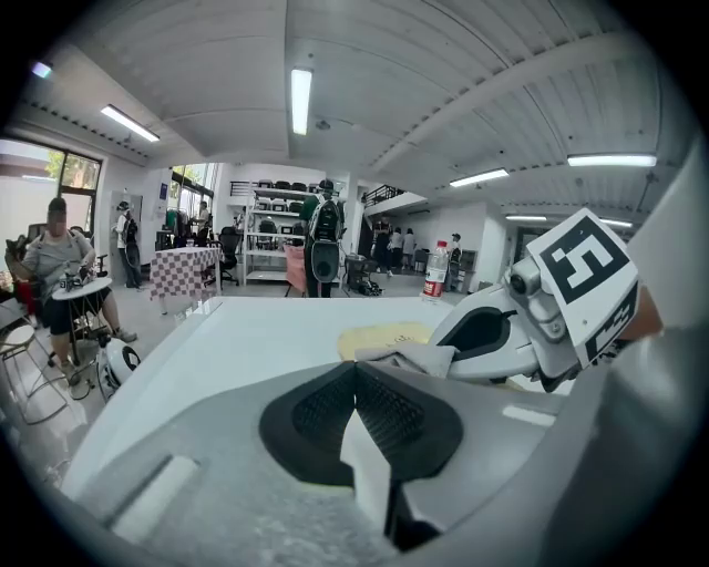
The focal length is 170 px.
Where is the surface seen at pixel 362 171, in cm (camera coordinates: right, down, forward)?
(20.3, -273.0, 370.4)

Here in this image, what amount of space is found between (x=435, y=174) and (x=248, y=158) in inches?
171.88

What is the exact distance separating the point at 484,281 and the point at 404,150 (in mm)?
4373

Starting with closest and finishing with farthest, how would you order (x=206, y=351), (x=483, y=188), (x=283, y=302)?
1. (x=206, y=351)
2. (x=283, y=302)
3. (x=483, y=188)

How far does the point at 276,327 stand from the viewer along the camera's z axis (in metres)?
0.328

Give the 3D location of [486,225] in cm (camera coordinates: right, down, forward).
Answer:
(395.2, -166.8, 409.9)

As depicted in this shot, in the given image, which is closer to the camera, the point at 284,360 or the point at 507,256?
the point at 284,360

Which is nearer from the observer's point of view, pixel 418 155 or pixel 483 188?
pixel 418 155

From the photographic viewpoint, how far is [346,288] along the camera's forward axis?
12.249 ft

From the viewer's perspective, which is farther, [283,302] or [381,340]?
[283,302]

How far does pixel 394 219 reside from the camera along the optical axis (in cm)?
604.6

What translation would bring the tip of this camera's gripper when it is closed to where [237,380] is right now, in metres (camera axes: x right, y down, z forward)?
(-0.165, 0.080, 0.067)

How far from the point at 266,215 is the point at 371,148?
256.6 cm

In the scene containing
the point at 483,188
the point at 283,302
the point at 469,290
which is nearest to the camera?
the point at 283,302

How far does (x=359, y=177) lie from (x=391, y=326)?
14.375 feet

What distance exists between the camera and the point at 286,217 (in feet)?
11.069

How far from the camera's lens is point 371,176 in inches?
149.66

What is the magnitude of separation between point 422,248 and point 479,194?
2.658 m

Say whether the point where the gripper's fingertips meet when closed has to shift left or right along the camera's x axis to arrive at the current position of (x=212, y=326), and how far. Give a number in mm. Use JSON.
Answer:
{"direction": "left", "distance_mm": 297}

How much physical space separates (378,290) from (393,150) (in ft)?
9.497

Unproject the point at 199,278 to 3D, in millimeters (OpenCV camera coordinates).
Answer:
(-1790, -28, 1528)

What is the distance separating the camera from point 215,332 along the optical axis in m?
0.258

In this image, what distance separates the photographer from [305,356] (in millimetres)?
260

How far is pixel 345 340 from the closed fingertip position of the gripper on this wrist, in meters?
0.150

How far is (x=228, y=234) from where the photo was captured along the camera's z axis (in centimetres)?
287.1

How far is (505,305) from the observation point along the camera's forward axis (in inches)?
4.79

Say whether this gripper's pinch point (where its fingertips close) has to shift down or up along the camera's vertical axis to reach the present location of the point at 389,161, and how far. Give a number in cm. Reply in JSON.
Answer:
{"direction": "up", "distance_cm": 258.1}
